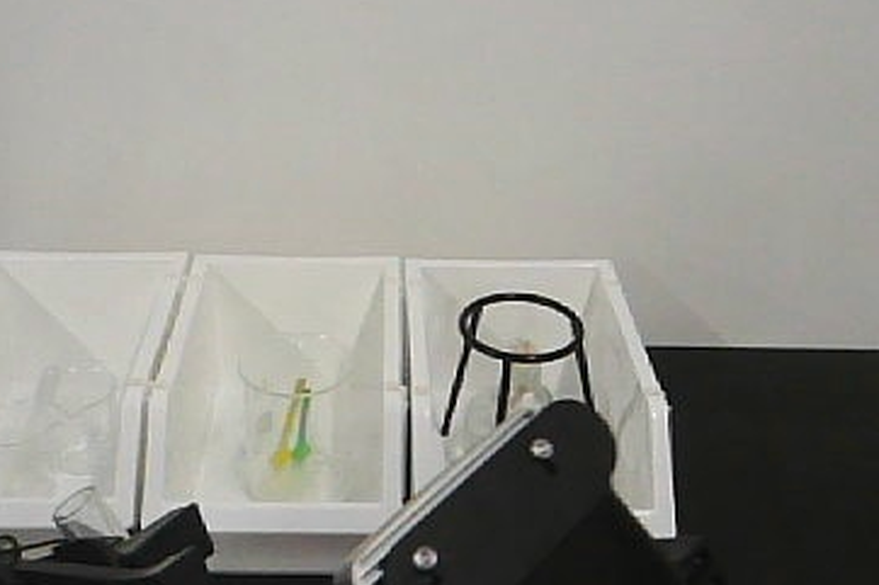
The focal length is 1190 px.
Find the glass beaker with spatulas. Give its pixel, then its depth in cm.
(292, 426), 81.5 cm
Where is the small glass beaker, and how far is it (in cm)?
(32, 423), 87.9 cm
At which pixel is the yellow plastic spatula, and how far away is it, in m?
(285, 452), 0.824 m
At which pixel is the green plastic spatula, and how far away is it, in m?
(302, 450), 0.828 m
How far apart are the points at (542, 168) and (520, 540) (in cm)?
66.3
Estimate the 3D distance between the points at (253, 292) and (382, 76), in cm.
18.9
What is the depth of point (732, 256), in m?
0.95
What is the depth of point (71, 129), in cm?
91.7
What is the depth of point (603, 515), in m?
0.29
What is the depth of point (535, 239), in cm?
94.7
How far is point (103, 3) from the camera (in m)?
0.88
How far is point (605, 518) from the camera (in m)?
0.29
